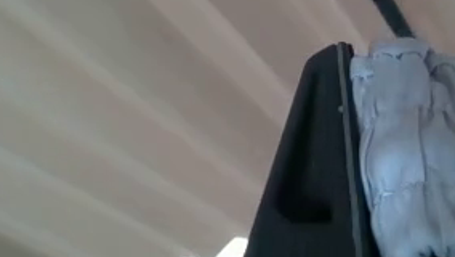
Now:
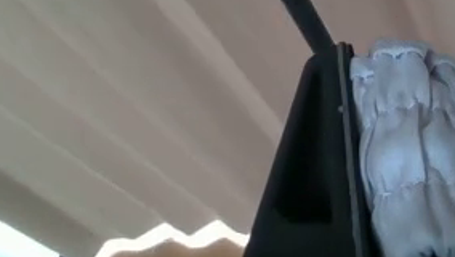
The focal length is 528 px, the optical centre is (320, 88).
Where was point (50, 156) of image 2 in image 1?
[61, 203]
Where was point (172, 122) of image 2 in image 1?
[178, 124]
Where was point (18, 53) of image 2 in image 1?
[19, 89]
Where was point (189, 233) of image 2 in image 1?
out of view
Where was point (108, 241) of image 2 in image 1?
out of view
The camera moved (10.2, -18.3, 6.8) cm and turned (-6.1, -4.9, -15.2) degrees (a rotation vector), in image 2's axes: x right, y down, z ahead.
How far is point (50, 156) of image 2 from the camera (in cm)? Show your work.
Same point in image 1: (61, 203)
Lens distortion: small
Corrected for the turn = (61, 203) rotated by (6.1, 4.9, 15.2) degrees = (104, 80)
Shift in y = 80 − 156 = -76 px
Pixels from centre = 80 − 88 = -8 px
Depth = (focal length × move down − pixels from centre × move ahead) / shift = (528 × (-18.3) − (-8) × 6.8) / (-76) = (-9662.4 − (-54.4)) / (-76) = -9608 / (-76) = 126.4 cm
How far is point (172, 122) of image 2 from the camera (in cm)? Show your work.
Same point in image 1: (178, 124)
Lens distortion: small
Corrected for the turn = (178, 124) rotated by (6.1, 4.9, 15.2) degrees = (228, 36)
Shift in y = 36 − 122 = -86 px
Pixels from centre = 36 − 88 = -52 px
Depth = (focal length × move down − pixels from centre × move ahead) / shift = (528 × (-18.3) − (-52) × 6.8) / (-86) = (-9662.4 − (-353.6)) / (-86) = -9308.8 / (-86) = 108.2 cm
